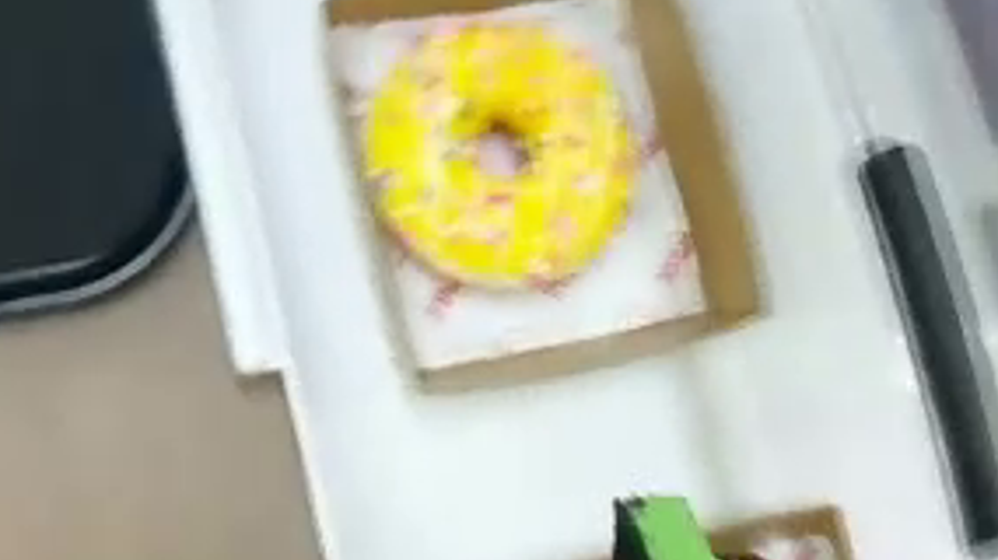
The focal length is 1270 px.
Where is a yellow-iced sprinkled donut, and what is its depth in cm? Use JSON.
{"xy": [499, 138], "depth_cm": 43.4}
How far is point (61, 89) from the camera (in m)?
0.446
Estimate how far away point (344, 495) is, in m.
0.406
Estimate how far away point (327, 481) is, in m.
0.406
